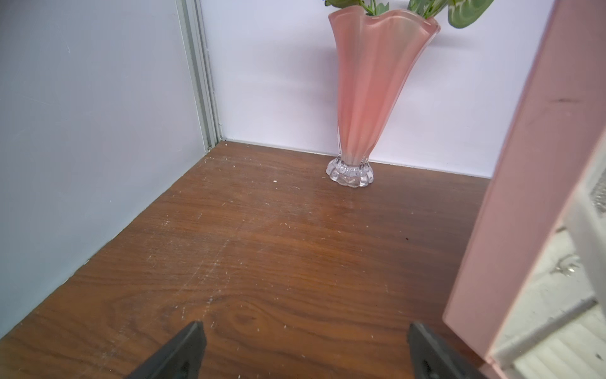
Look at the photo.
To face the pink fluted vase at (370, 98) head-on, the hand should translate 11 centimetres right and 7 centimetres up.
The camera's distance to the pink fluted vase at (370, 98) comes out to 34 centimetres.
